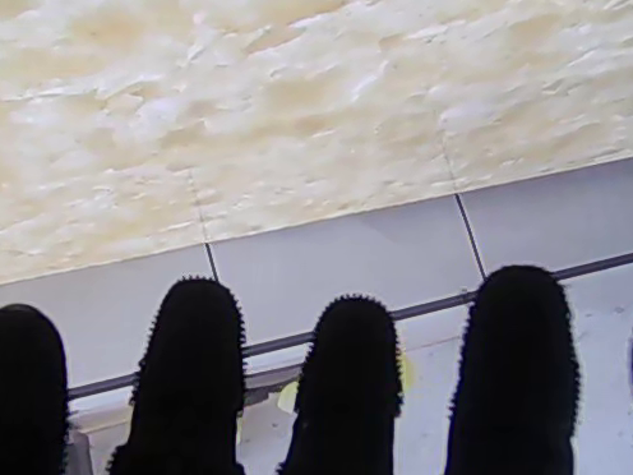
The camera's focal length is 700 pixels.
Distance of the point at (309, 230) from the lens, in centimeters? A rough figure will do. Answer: 62cm or so.
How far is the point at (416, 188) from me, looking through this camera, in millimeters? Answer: I'd say 593mm.
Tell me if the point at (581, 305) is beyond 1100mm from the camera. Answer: No.
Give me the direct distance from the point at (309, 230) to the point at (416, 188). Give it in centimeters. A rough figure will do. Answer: It comes to 10cm.
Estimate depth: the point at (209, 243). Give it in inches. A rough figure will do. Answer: The camera is 23in from the point at (209, 243).
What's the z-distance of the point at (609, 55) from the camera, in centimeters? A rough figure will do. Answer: About 43cm.
